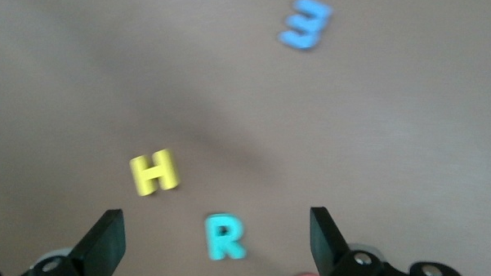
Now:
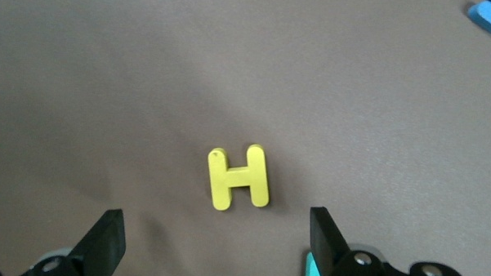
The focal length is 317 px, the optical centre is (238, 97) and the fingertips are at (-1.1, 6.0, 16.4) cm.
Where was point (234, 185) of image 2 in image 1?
[151, 178]
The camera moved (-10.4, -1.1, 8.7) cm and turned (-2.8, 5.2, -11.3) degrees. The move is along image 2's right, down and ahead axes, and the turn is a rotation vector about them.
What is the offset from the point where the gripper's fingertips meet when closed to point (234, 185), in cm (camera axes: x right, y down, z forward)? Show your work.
In image 1: (151, 178)
Lens distortion: small
Corrected for the turn = (151, 178) rotated by (2.8, -5.2, 11.3) degrees = (107, 142)
Disparity in x = 107 - 234 = -127 px
Pixels from centre = 107 - 238 = -131 px
Depth = (focal length · move right - pixels from centre · move ahead) / disparity = (317 · (-10.4) - (-131) · 8.7) / (-127) = (-3296.8 - (-1139.7)) / (-127) = -2157.1 / (-127) = 17.0 cm
Right of the camera = (x - centre x) · depth / focal length = (234 - 238) · 17.0 / 317 = -0.2 cm
Down from the camera = (y - centre y) · depth / focal length = (185 - 97) · 17.0 / 317 = 4.7 cm
From the fingertips = (right, down, depth) - fingertips = (-0.2, 4.7, 17.0) - (-1.1, 6.0, 16.4) = (0.9, -1.3, 0.6) cm
Would the fingertips close on that exact spot? maybe
